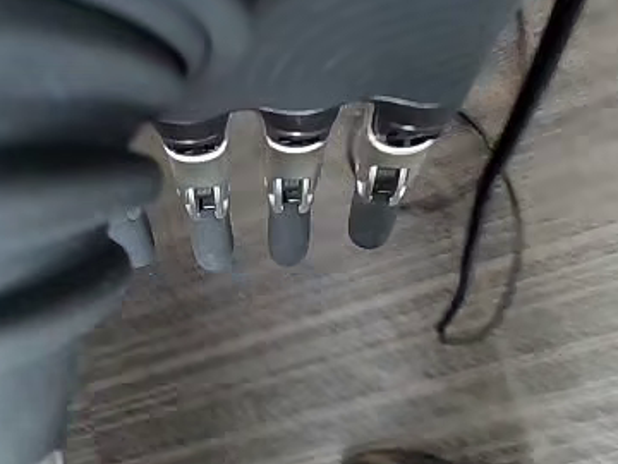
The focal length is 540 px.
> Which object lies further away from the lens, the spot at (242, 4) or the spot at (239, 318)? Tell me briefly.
the spot at (239, 318)
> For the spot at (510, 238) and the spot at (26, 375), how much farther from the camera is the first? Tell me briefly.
By about 56.7 cm.
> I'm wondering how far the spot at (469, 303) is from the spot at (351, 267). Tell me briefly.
I get 13.2 cm.
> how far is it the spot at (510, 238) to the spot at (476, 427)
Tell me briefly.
It's about 20.5 cm.
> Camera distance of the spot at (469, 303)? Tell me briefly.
Estimated at 61.2 cm.
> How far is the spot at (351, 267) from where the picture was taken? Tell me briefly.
Around 63.3 cm.
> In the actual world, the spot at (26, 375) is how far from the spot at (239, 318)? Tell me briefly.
Best guess: 57.9 cm.
